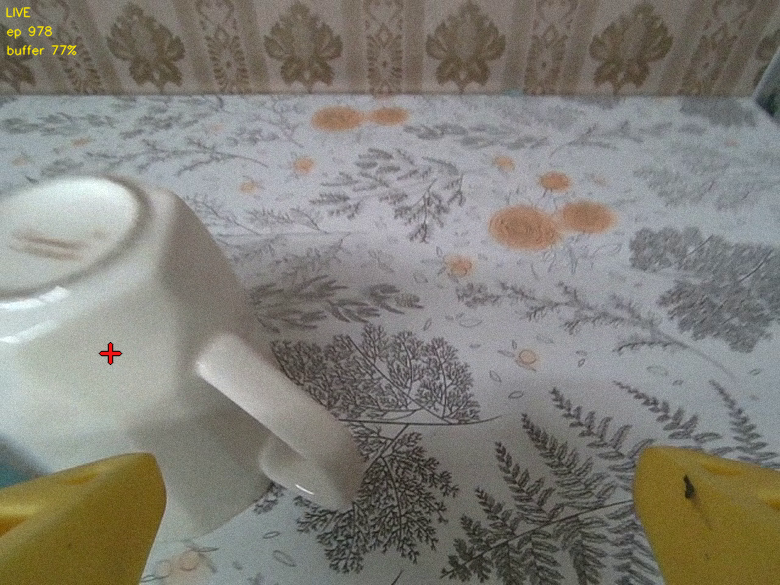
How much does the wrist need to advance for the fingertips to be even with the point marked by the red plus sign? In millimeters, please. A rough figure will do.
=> 23 millimeters
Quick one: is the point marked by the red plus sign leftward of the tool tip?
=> Yes
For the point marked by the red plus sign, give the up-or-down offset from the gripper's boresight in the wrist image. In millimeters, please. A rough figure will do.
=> 13 millimeters up
